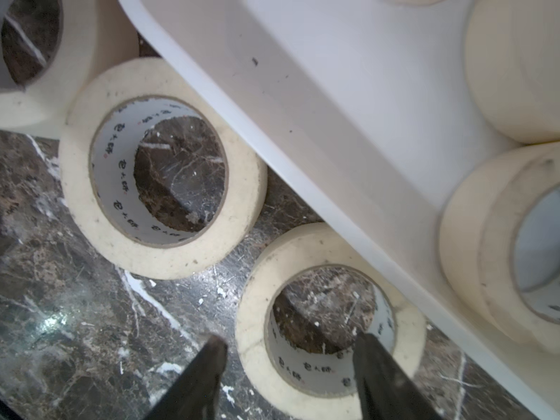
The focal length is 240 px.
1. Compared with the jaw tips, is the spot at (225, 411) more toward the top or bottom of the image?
bottom
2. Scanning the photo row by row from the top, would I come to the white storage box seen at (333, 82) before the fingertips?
yes
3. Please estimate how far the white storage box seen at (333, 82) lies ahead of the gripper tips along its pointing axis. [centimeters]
11.7 cm
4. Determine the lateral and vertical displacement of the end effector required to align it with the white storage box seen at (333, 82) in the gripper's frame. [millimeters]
right by 27 mm, then up by 89 mm
